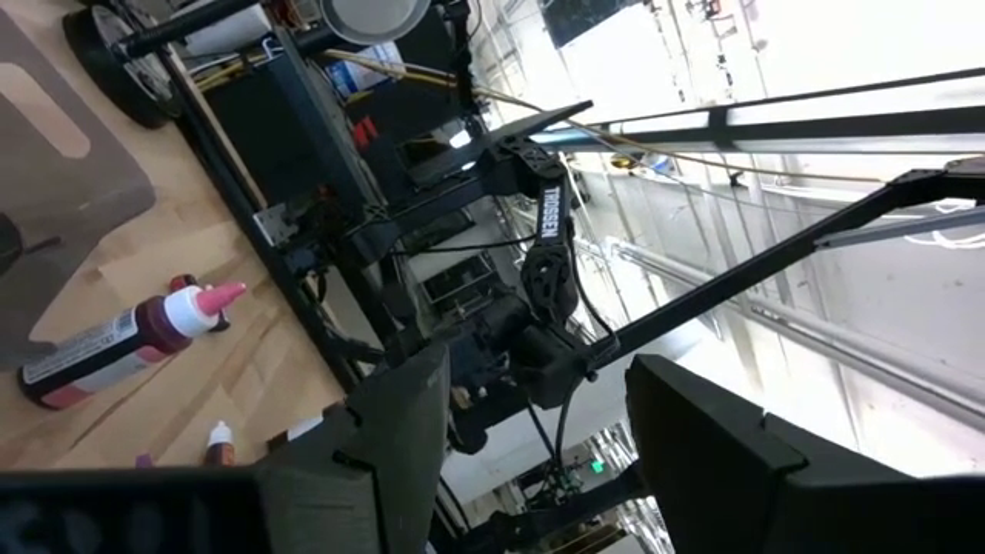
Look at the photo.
<question>Give the coordinates of the pink-tipped bottle relative to where the fingertips meet when the gripper is closed, in mm, camera axes x right, y down, z forward.</question>
<answer>[-219, 17, 164]</answer>
